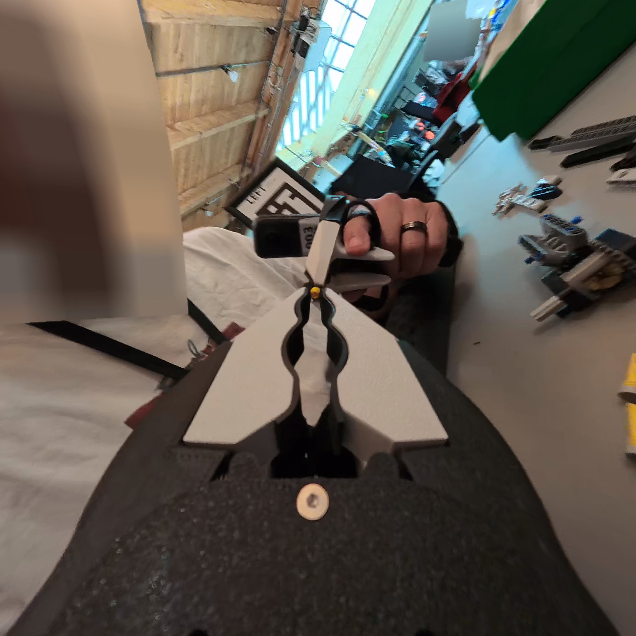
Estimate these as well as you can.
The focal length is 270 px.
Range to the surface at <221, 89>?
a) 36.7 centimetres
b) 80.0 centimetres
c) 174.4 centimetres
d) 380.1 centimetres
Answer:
d) 380.1 centimetres
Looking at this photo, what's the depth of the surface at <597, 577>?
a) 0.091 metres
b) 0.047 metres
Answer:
a) 0.091 metres
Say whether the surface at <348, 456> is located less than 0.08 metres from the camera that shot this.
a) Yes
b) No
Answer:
b) No
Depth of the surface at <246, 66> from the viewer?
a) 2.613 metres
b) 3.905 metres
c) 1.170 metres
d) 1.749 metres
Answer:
b) 3.905 metres
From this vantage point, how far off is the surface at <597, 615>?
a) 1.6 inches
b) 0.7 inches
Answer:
a) 1.6 inches
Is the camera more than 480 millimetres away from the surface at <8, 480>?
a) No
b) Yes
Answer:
a) No
